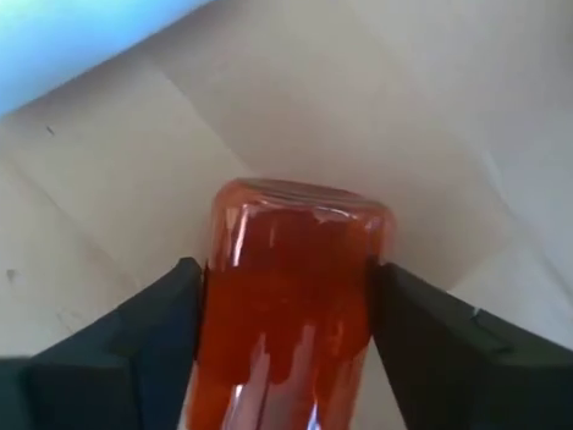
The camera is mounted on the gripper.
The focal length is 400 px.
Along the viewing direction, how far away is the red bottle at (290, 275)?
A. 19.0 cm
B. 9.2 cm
B
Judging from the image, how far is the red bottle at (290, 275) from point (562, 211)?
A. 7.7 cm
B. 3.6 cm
A
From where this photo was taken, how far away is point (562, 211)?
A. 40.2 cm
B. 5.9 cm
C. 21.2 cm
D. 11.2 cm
D
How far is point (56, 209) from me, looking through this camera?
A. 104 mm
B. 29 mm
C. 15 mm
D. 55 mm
A
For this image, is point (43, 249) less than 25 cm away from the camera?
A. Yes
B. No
A
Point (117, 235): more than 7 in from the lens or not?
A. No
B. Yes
A
